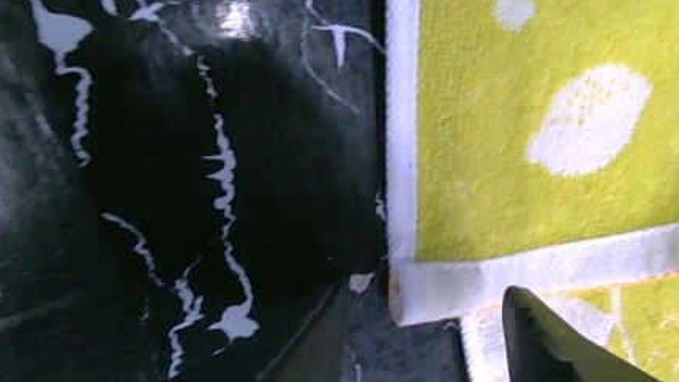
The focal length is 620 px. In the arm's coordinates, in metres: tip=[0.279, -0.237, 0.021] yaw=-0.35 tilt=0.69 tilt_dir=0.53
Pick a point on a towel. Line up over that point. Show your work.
Towel: at (659, 60)
Where the gripper would land: (402, 288)
Error right in the picture ~ 0.072 m
Error up in the picture ~ 0.055 m
Picture right, in the arm's axes = (cos(yaw), sin(yaw)) = (cos(-0.35), sin(-0.35)) = (0.939, -0.343)
Picture up, in the arm's axes = (-sin(yaw), cos(yaw)) = (0.343, 0.939)
Move = error right * picture right + error up * picture up = 0.072 * (0.939, -0.343) + 0.055 * (0.343, 0.939) = (0.086, 0.027) m
Target = tip + move = (0.279, -0.237) + (0.086, 0.027) = (0.365, -0.210) m
Distance to move = sqrt(0.086**2 + 0.027**2) = 0.090 m
Lined up to begin with (within 0.02 m)? 0.090 >= 0.02, so no
